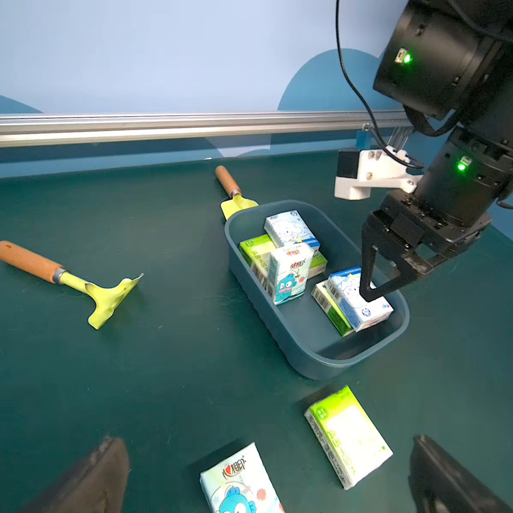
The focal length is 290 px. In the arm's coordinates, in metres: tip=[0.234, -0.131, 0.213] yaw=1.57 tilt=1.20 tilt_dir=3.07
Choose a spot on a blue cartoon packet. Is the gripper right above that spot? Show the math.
Blue cartoon packet: at (235, 483)
Spot straight below the gripper: (228, 501)
Error right in the image ~ 0.005 m
Error up in the image ~ 0.011 m
Image right, in the arm's axes = (cos(yaw), sin(yaw)) = (cos(1.57), sin(1.57)) = (0.001, 1.000)
Image up, in the arm's axes = (-sin(yaw), cos(yaw)) = (-1.000, 0.001)
Move = error right * image right + error up * image up = 0.005 * (0.001, 1.000) + 0.011 * (-1.000, 0.001) = (-0.011, 0.005) m
Target = tip + move = (0.234, -0.131) + (-0.011, 0.005) = (0.223, -0.126) m
Distance to move = sqrt((-0.011)**2 + 0.005**2) = 0.012 m
Lined up (within 0.02 m)? 0.012 < 0.02, so yes
